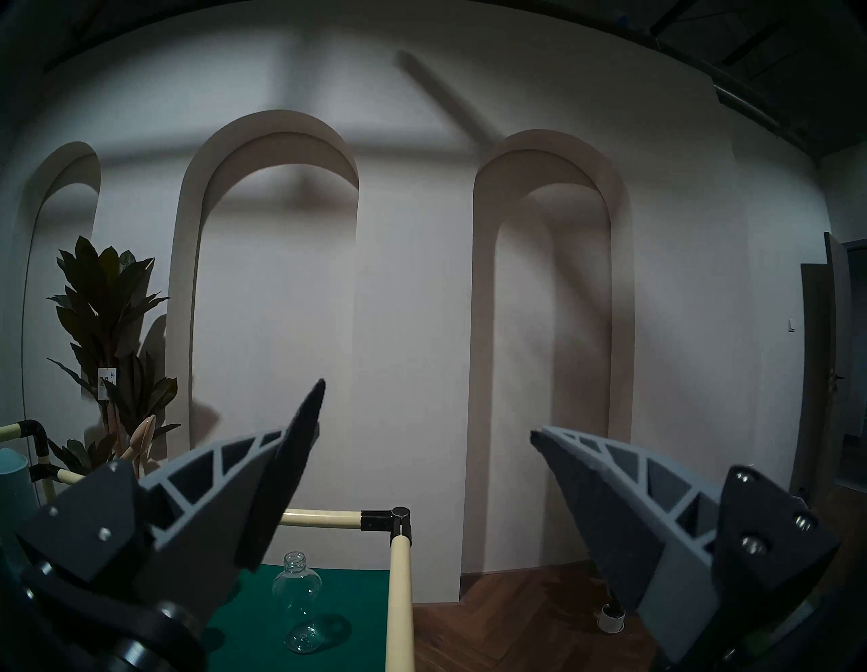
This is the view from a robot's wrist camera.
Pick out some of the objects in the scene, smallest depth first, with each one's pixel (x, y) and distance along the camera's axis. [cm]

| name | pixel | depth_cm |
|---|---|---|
| beige pipe railing | [400, 641] | 27.4 |
| clear plastic bottle | [295, 590] | 35.6 |
| white cup | [610, 620] | 109.8 |

